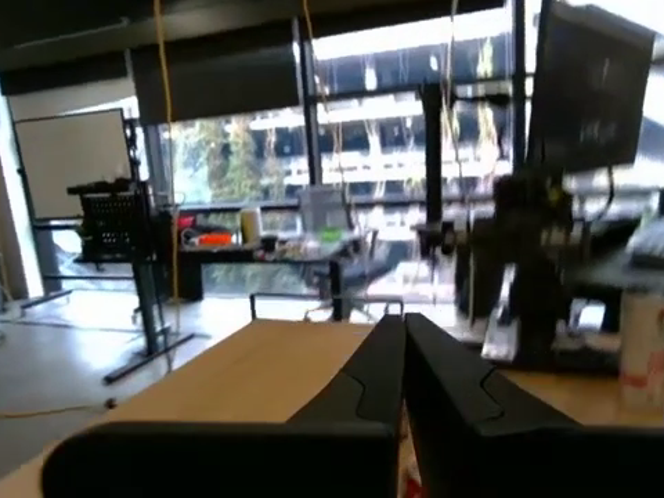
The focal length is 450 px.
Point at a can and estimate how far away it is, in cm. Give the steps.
Location: (646, 303)
Opposite edges: (643, 405), (649, 288)
Size in pixels = sqrt((649 - 643)**2 + (405 - 288)**2) = 117 px
Physical size ~ 15.4 cm
Distance from the camera = focal length * physical size / size in pixels = 450 * 15.4 / 117 = 59.2 cm
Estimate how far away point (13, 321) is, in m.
3.78
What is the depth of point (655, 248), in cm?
101.7
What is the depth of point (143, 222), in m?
2.27
